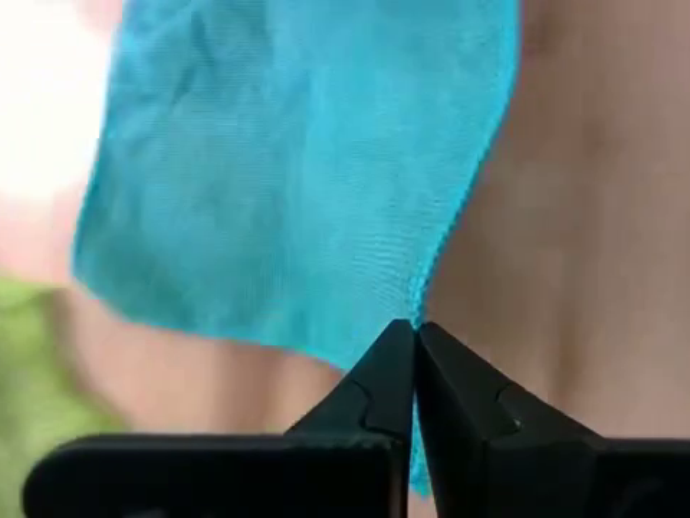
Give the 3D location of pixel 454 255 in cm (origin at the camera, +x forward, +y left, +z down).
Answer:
(22.2, -5.3, -0.2)

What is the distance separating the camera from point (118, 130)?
0.932 feet

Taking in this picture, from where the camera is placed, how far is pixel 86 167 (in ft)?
0.957

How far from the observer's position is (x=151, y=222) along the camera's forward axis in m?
0.270

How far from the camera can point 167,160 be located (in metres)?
0.270

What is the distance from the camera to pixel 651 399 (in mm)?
191

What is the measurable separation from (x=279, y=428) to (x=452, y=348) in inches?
7.13

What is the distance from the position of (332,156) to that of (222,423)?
15.4 cm

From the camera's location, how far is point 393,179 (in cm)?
21.6

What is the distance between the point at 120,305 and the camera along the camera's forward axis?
278 millimetres

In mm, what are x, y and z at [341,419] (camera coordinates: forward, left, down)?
(61, 0, 21)

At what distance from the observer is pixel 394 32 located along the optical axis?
0.224 meters

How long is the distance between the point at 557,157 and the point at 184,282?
0.669 ft

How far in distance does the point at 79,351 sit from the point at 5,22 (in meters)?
0.222

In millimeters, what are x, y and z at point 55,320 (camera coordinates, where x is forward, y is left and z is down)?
(291, 174, 37)

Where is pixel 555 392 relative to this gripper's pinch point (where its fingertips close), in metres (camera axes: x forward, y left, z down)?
(0.095, -0.077, 0.040)

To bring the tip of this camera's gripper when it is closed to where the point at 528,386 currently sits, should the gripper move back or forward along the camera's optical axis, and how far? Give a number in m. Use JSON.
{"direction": "forward", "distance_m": 0.099}

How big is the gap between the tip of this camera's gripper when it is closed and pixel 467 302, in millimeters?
118

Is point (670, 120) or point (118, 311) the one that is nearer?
point (670, 120)

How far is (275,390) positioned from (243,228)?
0.088m

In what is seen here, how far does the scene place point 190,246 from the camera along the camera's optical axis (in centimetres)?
26.3

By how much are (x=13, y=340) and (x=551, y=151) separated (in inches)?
12.29

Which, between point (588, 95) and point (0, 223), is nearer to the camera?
point (588, 95)

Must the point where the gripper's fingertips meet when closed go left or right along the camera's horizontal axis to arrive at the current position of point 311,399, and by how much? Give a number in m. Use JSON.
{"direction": "left", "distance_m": 0.035}

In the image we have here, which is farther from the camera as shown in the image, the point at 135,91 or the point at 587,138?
the point at 135,91
